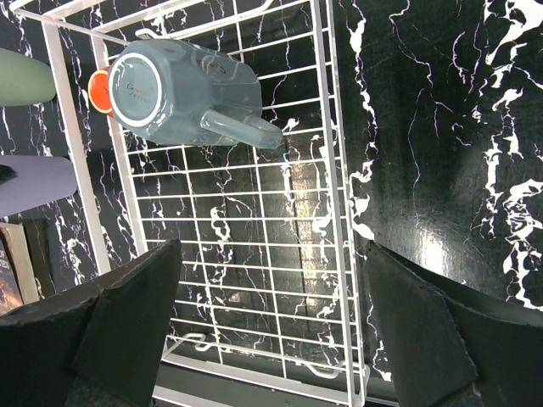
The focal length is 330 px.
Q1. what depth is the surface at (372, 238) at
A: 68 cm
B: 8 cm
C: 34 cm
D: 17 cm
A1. C

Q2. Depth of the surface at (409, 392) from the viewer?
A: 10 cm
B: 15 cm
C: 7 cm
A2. A

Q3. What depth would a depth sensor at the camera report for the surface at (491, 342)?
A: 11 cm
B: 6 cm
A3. B

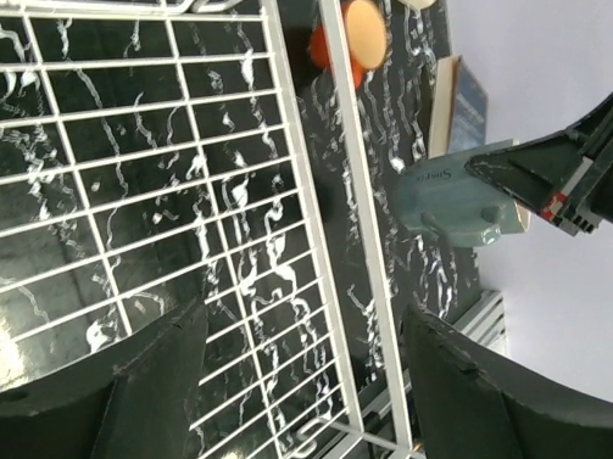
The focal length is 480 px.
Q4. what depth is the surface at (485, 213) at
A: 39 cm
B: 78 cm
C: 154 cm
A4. A

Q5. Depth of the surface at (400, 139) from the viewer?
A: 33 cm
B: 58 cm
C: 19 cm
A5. B

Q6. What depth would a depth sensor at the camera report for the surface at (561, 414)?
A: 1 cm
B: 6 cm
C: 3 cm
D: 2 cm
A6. B

